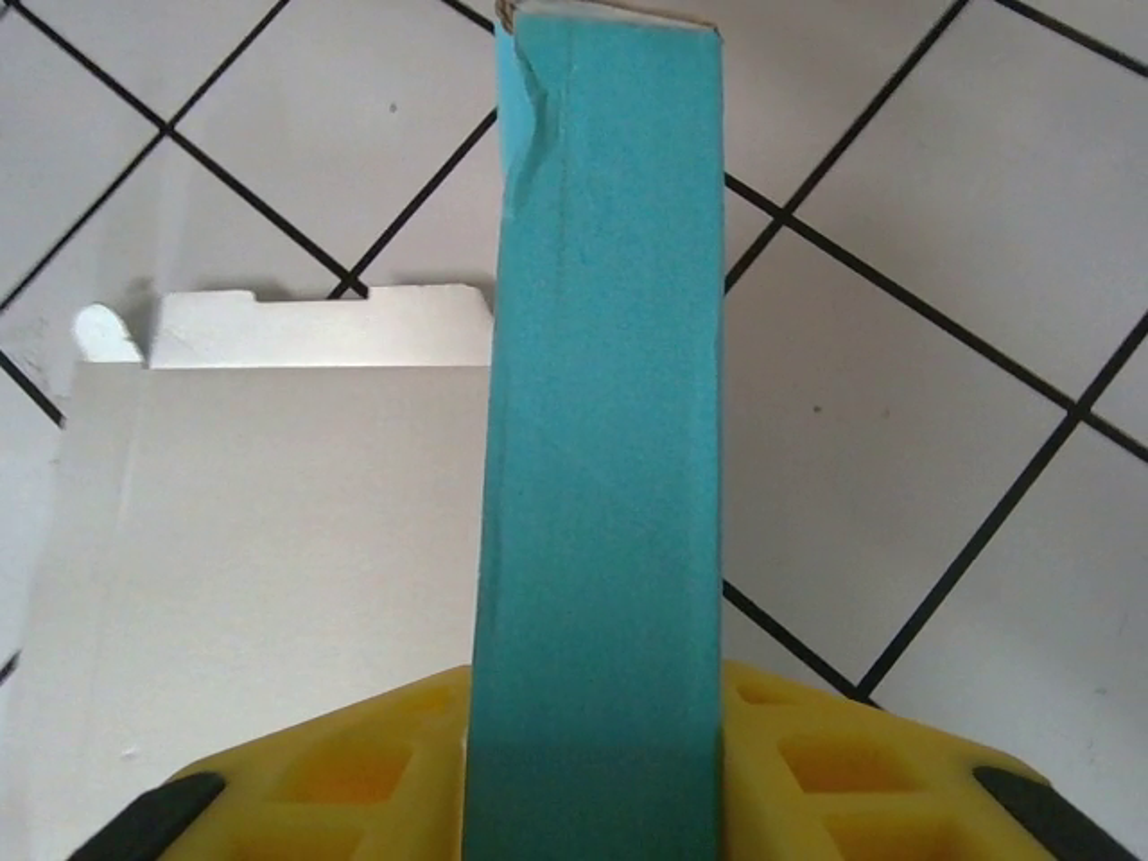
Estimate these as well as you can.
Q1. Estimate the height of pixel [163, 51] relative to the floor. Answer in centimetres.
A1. 0.0 centimeters

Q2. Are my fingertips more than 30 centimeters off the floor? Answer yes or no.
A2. no

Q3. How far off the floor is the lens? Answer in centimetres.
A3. 20.7 centimeters

